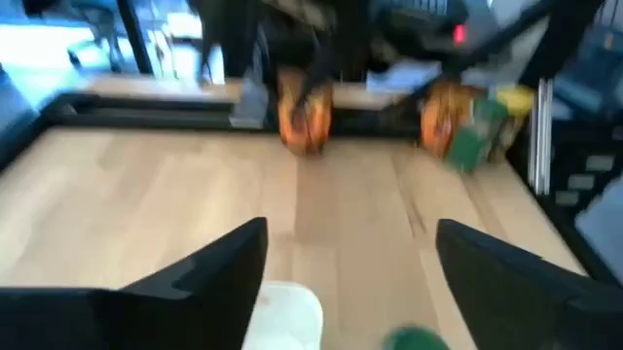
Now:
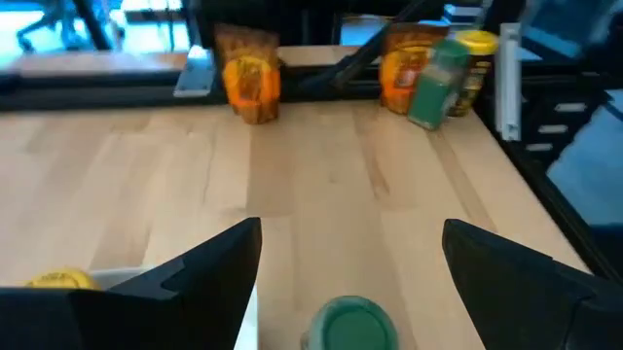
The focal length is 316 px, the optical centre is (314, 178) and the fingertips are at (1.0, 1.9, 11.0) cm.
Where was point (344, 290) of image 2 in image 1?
[386, 321]
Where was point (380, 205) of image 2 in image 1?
[417, 243]
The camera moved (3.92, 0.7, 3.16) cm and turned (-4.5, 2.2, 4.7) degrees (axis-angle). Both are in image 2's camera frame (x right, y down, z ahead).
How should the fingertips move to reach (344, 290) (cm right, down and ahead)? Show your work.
In image 1: (386, 321)
Lens distortion: small
Without the rotation = (386, 321) rotated by (4.5, -2.2, -4.7) degrees = (381, 285)
Parallax in x = 381 − 344 = 37 px
Pixels from centre = 381 − 314 = 67 px
Depth = (focal length × move right − pixels from centre × move ahead) ÷ parallax = (316 × 3.92 − 67 × 3.16) ÷ 37 = (1238.72 − 211.72) ÷ 37 = 1027 ÷ 37 = 27.8 cm
Right of the camera = (x − centre x) × depth ÷ focal length = (344 − 314) × 27.8 ÷ 316 = 2.6 cm
Down from the camera = (y − centre y) × depth ÷ focal length = (290 − 178) × 27.8 ÷ 316 = 9.9 cm
Offset = (right, down, depth) − fingertips = (2.6, 9.9, 27.8) − (1.0, 1.9, 11.0) = (1.6, 8.0, 16.8) cm
Would closing now pinch that exact spot? no
